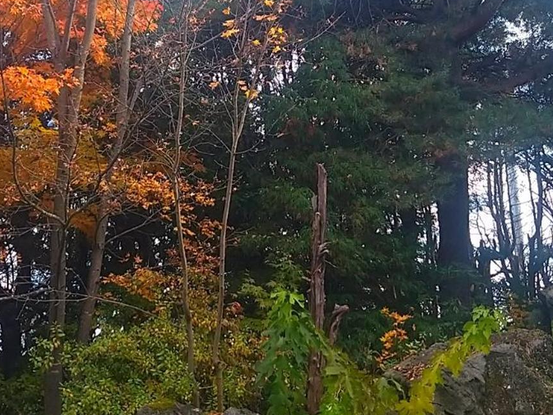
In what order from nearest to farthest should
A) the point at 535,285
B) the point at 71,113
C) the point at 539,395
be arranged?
1. the point at 539,395
2. the point at 71,113
3. the point at 535,285

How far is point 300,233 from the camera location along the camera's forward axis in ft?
31.9

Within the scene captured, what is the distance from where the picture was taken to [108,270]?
11603mm

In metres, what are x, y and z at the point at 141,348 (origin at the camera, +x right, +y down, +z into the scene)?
(-1.31, 1.35, 7.30)

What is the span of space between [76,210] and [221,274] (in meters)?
1.90

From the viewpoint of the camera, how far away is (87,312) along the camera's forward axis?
26.1ft

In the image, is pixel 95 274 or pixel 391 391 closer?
pixel 391 391

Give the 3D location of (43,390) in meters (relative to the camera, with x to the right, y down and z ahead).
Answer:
(-2.54, 1.98, 8.17)

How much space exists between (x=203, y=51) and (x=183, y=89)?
2.22 m

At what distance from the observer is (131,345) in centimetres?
719

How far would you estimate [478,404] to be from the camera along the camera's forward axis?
6134 mm

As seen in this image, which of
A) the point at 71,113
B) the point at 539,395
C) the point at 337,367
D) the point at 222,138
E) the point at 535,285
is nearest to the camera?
the point at 337,367

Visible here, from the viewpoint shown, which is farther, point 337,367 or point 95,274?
point 95,274

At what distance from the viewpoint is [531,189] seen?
662 inches

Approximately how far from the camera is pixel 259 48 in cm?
811

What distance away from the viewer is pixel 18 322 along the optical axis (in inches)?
464

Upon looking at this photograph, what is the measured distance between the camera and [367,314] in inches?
389

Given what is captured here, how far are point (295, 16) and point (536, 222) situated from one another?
8.66 meters

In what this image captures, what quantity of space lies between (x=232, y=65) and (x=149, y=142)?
1.32 metres

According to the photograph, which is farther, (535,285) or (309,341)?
(535,285)

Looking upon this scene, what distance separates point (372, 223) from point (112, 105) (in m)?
3.69

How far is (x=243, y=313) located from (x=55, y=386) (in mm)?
2620

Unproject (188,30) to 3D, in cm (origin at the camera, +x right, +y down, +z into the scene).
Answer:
(-92, -186, 779)
